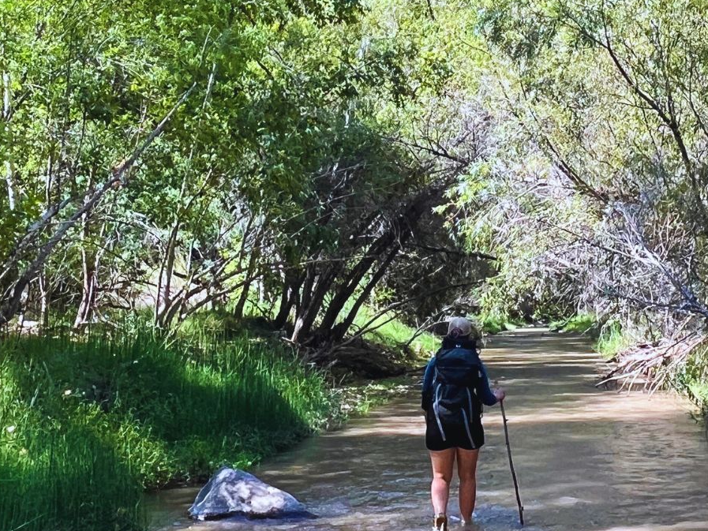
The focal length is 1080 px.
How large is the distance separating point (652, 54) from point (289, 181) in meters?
5.41

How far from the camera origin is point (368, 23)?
66.5ft

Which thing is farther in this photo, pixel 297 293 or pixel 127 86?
pixel 297 293

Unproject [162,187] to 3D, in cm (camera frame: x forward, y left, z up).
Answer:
(1519, 262, 108)

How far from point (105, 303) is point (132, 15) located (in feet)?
21.5

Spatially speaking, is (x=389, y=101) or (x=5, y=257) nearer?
(x=5, y=257)

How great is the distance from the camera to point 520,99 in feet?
52.3

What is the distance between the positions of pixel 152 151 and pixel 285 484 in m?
5.08

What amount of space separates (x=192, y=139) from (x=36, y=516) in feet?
23.9

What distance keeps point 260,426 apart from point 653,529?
22.0 ft

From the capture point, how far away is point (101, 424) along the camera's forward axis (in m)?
11.7

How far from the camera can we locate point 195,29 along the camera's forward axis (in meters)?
13.2

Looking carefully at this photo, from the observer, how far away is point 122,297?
19.2 meters

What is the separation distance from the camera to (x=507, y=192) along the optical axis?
632 inches

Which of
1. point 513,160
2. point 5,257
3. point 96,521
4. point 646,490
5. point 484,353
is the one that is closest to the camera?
point 96,521

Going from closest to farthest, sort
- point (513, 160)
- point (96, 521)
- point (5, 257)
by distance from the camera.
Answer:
point (96, 521)
point (5, 257)
point (513, 160)

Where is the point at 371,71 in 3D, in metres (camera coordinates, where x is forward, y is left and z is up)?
(17.66, -0.29, 3.16)

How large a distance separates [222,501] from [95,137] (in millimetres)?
5701

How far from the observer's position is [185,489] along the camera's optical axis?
1207 centimetres

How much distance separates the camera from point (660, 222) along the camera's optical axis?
1366 centimetres

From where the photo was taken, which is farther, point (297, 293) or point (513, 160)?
point (297, 293)

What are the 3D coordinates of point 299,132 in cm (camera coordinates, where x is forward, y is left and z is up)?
(1604, 79, 196)

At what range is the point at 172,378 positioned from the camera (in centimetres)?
1373
